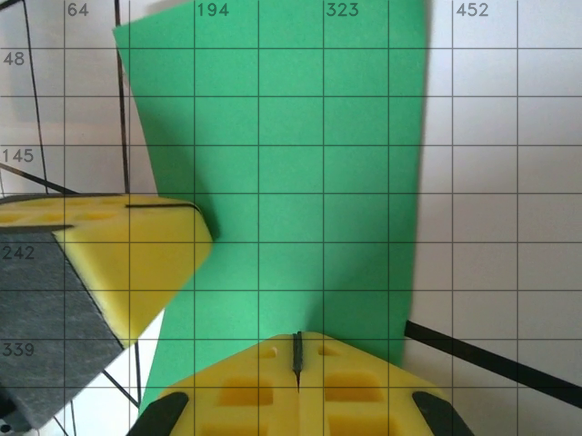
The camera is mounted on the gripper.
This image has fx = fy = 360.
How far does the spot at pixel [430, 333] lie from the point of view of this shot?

0.077 metres

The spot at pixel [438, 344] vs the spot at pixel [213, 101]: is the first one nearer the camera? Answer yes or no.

Yes

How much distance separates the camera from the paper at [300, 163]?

0.090 metres

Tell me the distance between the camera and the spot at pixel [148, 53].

0.121 metres

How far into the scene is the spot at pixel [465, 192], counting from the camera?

0.068 metres

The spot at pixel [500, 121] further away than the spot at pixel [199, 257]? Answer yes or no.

No

